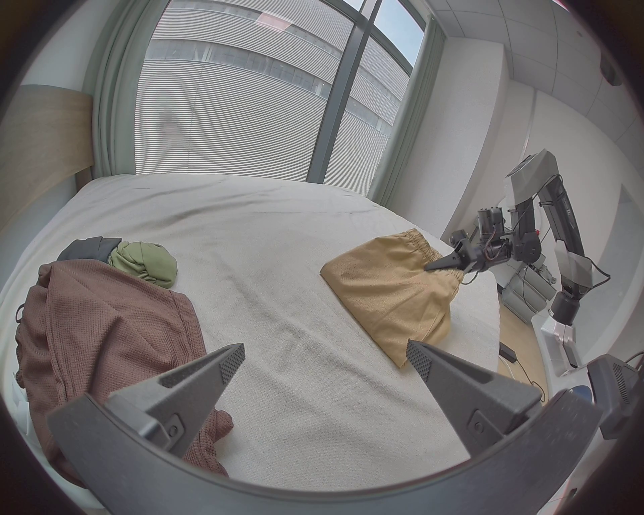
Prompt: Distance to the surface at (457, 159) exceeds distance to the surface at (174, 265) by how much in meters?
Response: 1.18 m

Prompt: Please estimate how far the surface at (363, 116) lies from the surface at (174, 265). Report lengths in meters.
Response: 1.82 m

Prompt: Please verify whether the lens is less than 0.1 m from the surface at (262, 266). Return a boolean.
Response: False

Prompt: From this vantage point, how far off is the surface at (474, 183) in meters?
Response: 1.57 m

